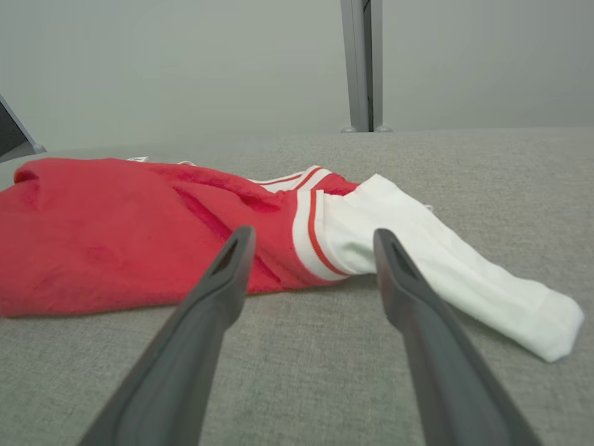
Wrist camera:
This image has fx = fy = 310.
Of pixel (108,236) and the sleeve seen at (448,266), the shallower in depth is the sleeve seen at (448,266).
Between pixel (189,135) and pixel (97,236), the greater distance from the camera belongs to pixel (189,135).
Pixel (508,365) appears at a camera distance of 4.6 inches.
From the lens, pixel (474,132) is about 11.3 inches away.
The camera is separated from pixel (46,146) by 36.6 inches.
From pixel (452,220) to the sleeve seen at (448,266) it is 2.0 inches.
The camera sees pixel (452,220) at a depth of 7.2 inches.
